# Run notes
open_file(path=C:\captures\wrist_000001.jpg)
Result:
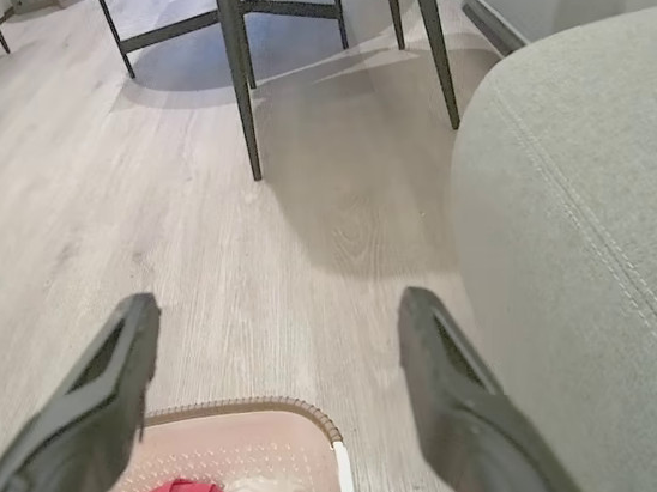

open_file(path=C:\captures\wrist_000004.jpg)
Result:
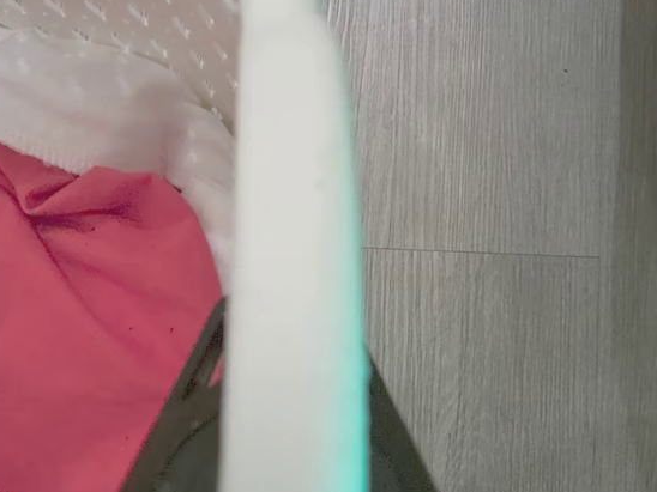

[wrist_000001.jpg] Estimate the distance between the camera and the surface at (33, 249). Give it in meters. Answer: 1.128 m
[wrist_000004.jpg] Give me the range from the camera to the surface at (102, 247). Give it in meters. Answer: 0.164 m
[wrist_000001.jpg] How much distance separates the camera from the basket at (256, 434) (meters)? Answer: 0.552 m
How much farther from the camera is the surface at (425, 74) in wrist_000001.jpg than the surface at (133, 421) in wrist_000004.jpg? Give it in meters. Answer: 1.165 m
